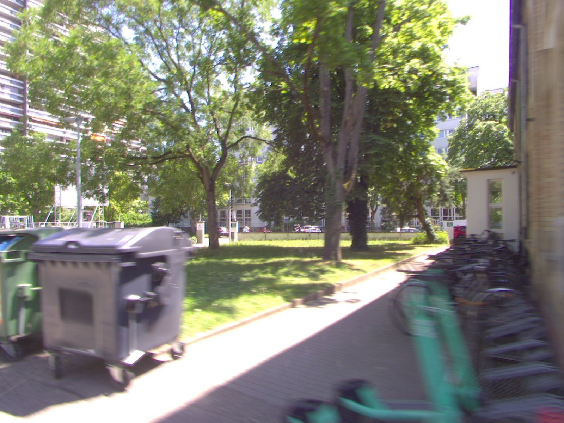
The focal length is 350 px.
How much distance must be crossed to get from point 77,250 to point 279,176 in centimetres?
1690

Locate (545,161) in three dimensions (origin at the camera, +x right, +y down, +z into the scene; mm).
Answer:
(4445, -815, 5761)

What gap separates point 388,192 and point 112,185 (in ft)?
52.5

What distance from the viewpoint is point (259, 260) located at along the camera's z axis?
12.4m

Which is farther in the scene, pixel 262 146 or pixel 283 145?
pixel 262 146

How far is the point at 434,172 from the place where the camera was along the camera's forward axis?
21.9m

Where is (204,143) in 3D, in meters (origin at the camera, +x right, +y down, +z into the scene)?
(-3.41, -2.88, 15.36)

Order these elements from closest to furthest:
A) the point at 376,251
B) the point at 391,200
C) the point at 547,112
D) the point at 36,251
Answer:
the point at 36,251
the point at 547,112
the point at 376,251
the point at 391,200

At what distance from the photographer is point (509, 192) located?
14.6m

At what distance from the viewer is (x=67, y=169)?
13.5 m

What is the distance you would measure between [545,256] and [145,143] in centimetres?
1528

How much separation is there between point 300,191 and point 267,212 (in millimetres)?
2900

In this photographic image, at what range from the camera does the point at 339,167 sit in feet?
37.6

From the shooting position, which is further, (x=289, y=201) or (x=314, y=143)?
(x=289, y=201)

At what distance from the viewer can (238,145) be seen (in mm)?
19597

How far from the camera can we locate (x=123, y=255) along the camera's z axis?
3.06m

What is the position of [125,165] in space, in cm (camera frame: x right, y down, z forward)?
(-717, -204, 1608)

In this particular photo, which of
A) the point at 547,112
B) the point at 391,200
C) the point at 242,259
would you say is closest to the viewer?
the point at 547,112

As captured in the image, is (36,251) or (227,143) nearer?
(36,251)

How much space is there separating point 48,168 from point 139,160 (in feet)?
15.1

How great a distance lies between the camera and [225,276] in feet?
27.7

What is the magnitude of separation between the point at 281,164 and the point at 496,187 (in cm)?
1231

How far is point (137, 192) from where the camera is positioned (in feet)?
70.5
